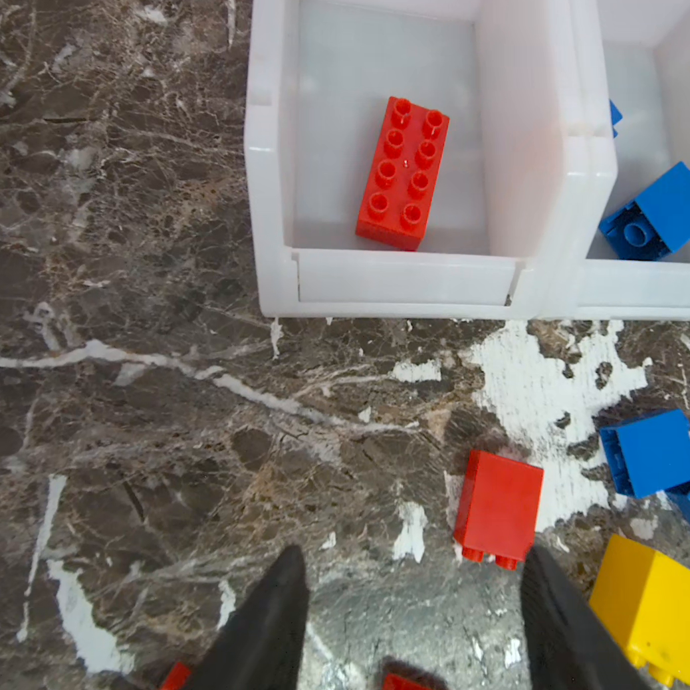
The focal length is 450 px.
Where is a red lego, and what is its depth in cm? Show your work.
Pixel: (399, 182)
Edge pixels: (371, 166), (436, 182)
Apparent size = √((436 − 371)² + (182 − 166)²) = 67 px
Actual size ≈ 3.1 cm
Distance from the camera = focal length × actual size / apparent size = 450 × 3.1 / 67 = 20.8 cm
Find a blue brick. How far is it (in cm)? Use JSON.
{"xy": [651, 457], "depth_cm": 21.6}
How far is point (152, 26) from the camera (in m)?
0.23
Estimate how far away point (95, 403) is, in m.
0.19
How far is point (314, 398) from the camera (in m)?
0.21
